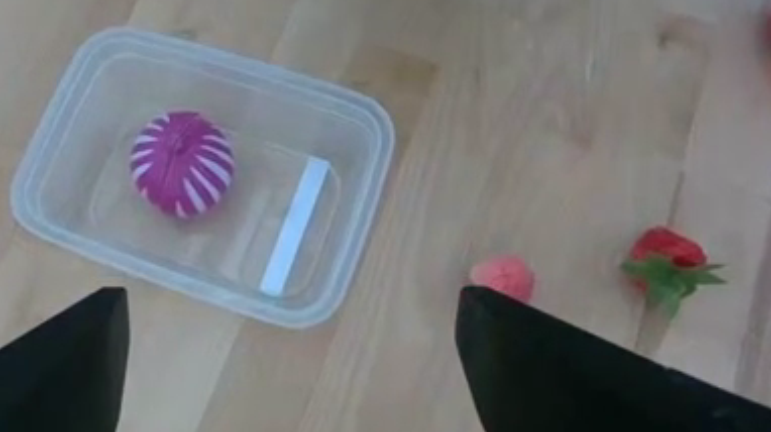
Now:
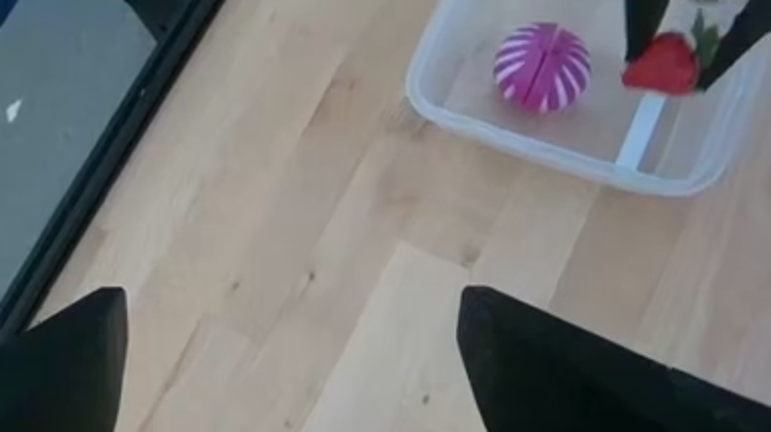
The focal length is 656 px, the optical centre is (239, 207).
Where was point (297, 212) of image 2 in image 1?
out of view
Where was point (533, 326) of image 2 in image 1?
on the gripper
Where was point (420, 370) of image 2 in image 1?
out of view
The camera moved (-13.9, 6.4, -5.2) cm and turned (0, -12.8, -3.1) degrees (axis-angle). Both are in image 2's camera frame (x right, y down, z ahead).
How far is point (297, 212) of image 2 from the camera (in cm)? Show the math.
Same point in image 1: out of view, so can't triangulate
Estimated depth: about 44.7 cm
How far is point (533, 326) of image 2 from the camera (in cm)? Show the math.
Same point in image 1: it moves with the camera, so can't triangulate
Estimated depth: about 8.8 cm
